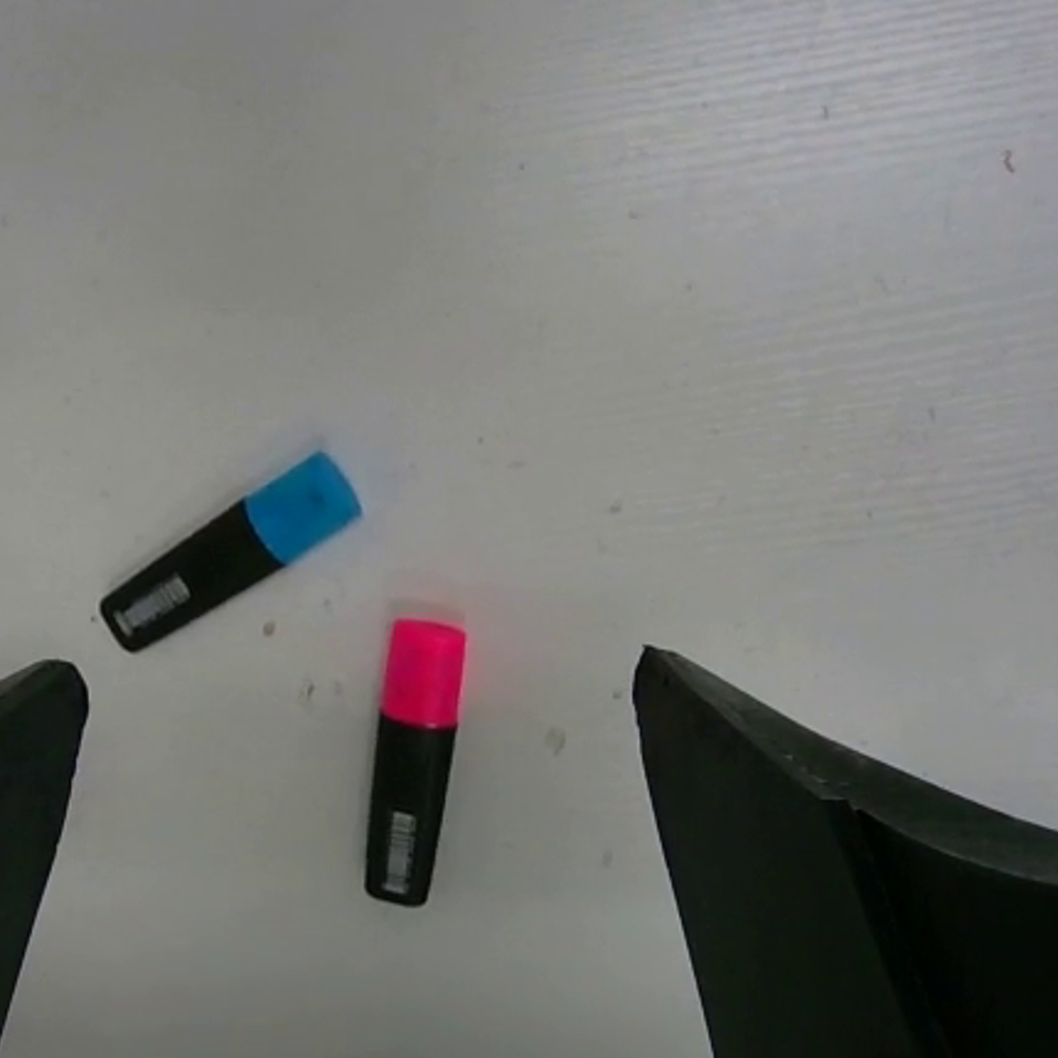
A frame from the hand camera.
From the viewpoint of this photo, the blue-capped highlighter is 32 centimeters away.
